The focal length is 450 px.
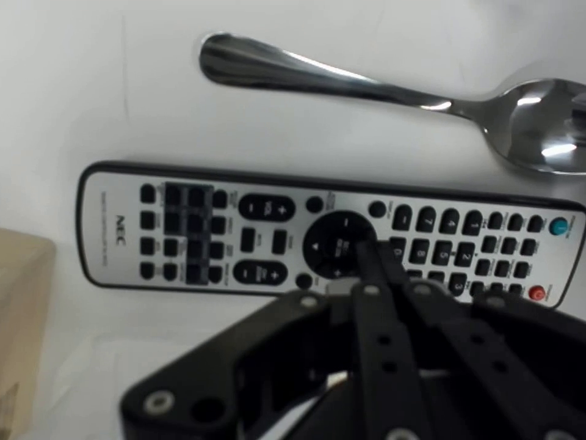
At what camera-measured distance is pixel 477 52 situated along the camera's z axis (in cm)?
18.1

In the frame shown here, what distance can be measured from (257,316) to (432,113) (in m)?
0.121

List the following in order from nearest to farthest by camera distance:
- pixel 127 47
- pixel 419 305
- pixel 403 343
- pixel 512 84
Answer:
pixel 403 343 < pixel 419 305 < pixel 127 47 < pixel 512 84

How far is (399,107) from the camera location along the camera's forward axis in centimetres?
18.5

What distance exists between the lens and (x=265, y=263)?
0.180 meters

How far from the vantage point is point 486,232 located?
0.621ft

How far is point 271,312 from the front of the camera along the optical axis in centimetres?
11.5

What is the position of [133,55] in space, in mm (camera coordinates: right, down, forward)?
(-60, -62, 168)

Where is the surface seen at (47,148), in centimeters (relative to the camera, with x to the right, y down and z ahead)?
(-9.6, -2.8, 17.5)

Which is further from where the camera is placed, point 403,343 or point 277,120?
point 277,120

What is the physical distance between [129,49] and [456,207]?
0.141 m

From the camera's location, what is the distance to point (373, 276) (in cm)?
13.8

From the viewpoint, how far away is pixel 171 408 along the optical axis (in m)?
0.084

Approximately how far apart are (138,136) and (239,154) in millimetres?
40

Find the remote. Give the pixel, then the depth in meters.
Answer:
(321, 238), 0.180 meters

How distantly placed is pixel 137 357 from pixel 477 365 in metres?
0.167

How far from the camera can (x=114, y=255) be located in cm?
17.7
